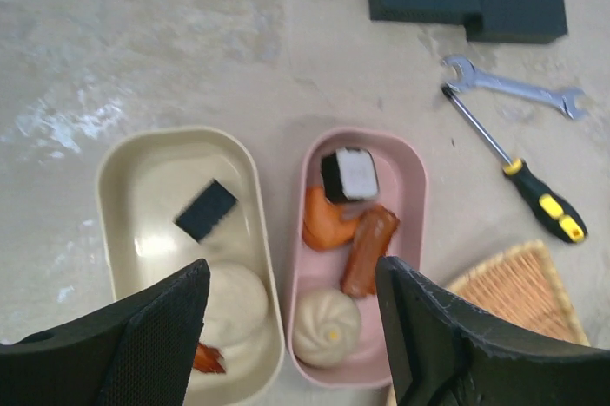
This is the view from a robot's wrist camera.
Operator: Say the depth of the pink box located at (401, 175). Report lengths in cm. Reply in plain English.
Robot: From where the picture was taken, the pink box located at (401, 175) is about 31.9 cm away.
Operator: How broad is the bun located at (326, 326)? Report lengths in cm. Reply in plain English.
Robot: The bun located at (326, 326) has a width of 5.0 cm.
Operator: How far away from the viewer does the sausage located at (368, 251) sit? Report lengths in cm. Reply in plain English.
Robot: The camera sees the sausage located at (368, 251) at a depth of 29.4 cm.
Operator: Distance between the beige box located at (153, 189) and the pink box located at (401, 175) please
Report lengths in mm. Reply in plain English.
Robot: The straight-line distance between the beige box located at (153, 189) and the pink box located at (401, 175) is 199 mm.
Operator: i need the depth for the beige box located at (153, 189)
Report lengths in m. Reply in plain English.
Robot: The z-distance from the camera to the beige box located at (153, 189) is 0.278 m.
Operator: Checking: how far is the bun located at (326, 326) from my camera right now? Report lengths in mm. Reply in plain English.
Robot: The bun located at (326, 326) is at a depth of 266 mm.
